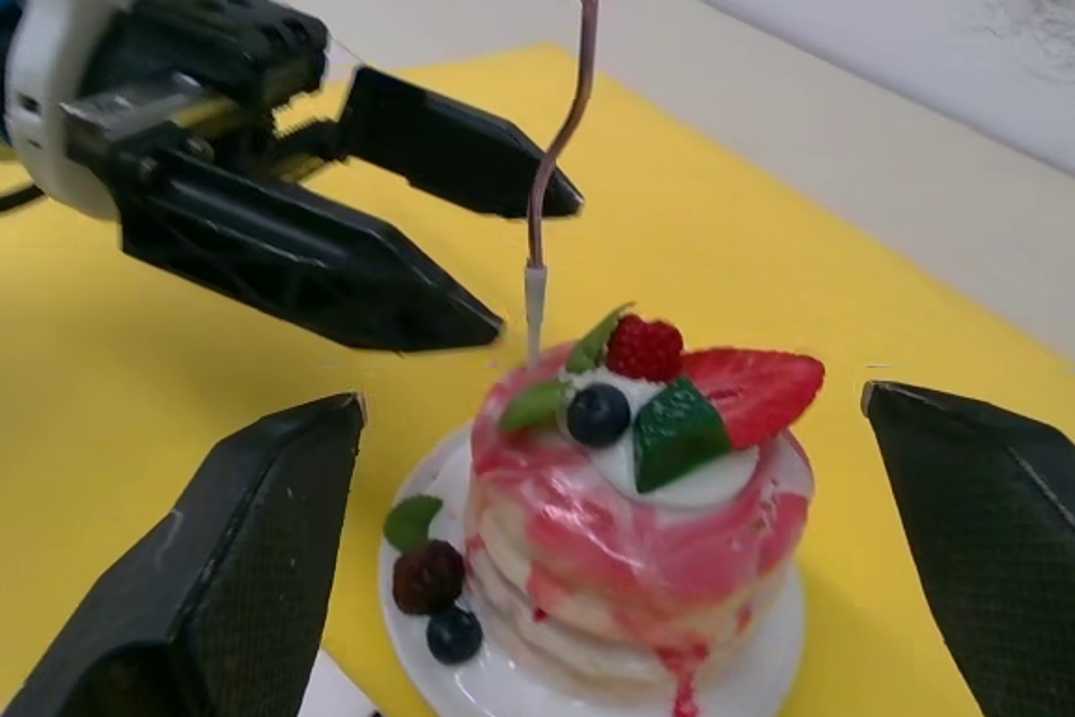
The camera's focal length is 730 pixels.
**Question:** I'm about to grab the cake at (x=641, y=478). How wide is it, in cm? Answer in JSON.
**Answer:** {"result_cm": 7.5}

